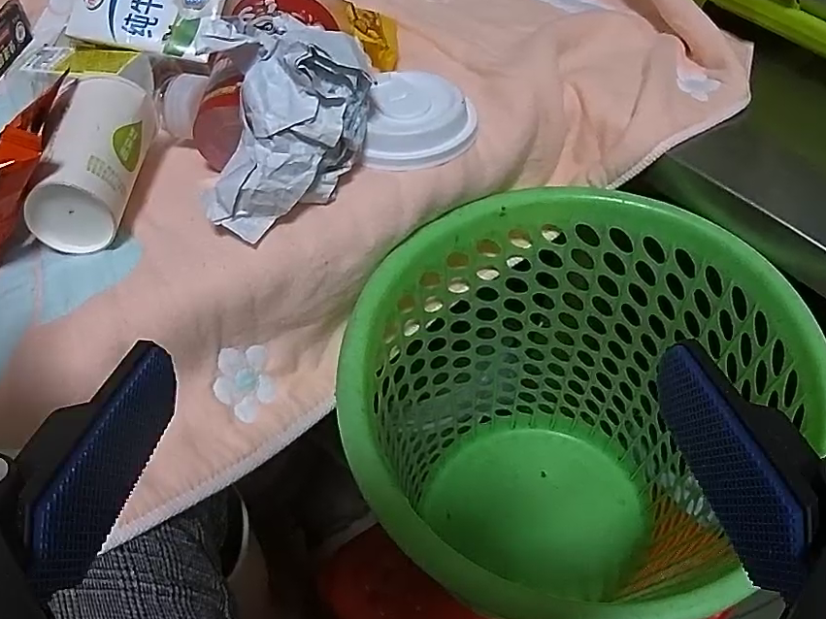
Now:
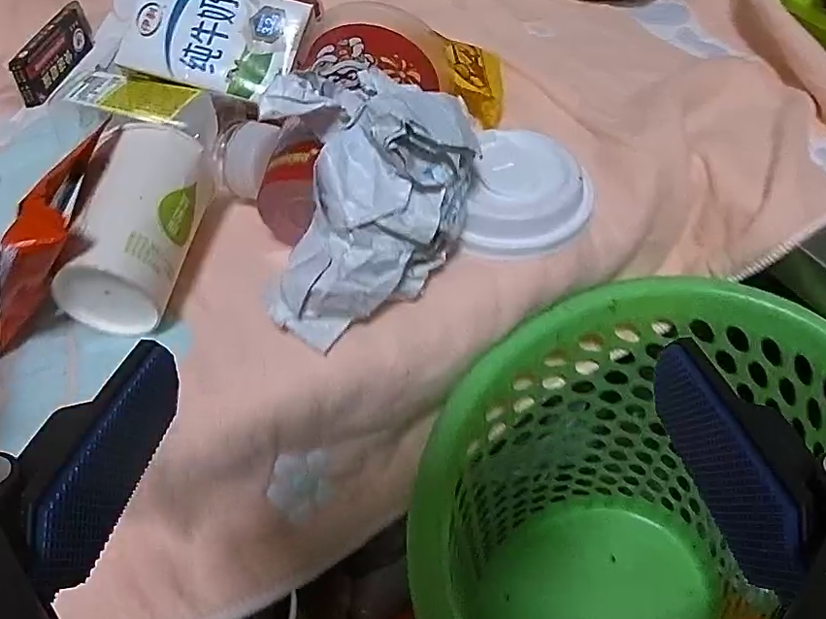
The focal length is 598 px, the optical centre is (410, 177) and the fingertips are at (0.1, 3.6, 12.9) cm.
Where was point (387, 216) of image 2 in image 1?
[300, 124]
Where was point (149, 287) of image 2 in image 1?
[107, 200]
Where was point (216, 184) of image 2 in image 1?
[157, 128]
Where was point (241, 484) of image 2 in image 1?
[190, 376]
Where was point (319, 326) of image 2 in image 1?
[249, 222]
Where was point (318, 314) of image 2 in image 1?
[248, 212]
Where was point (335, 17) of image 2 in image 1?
out of view
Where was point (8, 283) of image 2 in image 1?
out of view
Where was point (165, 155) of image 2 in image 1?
[115, 98]
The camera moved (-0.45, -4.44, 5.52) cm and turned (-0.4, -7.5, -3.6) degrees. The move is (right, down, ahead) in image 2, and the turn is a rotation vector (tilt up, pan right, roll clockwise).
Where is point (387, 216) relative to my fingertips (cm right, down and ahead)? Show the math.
In image 1: (300, 124)
Lens distortion: small
With the camera's turn undone = (300, 124) rotated by (0.4, 7.5, 3.6) degrees = (383, 116)
Disparity in y = 116 - 216 = -100 px
Pixels from centre = 116 - 177 = -61 px
Depth = (focal length × move down - pixels from centre × move ahead) / disparity = (598 × (-4.44) - (-61) × 5.52) / (-100) = (-2655.12 - (-336.72)) / (-100) = -2318.4 / (-100) = 23.2 cm
Right of the camera = (x - centre x) × depth / focal length = (387 - 410) × 23.2 / 598 = -0.9 cm
Down from the camera = (y - centre y) × depth / focal length = (216 - 177) × 23.2 / 598 = 1.5 cm
Offset = (right, down, depth) - fingertips = (-0.9, 1.5, 23.2) - (0.1, 3.6, 12.9) = (-1.0, -2.1, 10.3) cm
If I closed now, would that point be between the fingertips? no
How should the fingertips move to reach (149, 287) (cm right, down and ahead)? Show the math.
In image 1: (107, 200)
Lens distortion: too large to triangulate
Depth by eye ≈ 23.0 cm
Right of the camera ≈ -10.9 cm
Down from the camera ≈ 4.6 cm
Offset = (right, down, depth) - fingertips = (-10.9, 4.6, 23.0) - (0.1, 3.6, 12.9) = (-11.0, 1.0, 10.1) cm
If I closed now, would that point be between the fingertips? no
